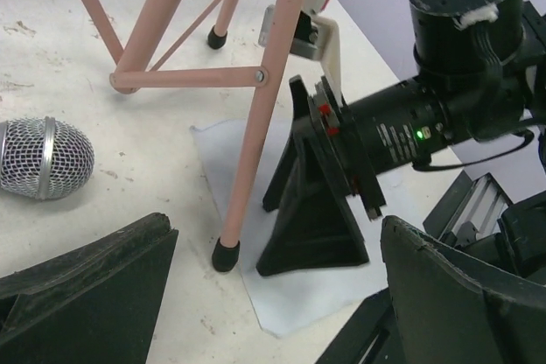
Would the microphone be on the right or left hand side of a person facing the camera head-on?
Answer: Right
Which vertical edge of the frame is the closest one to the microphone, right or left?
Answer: Left
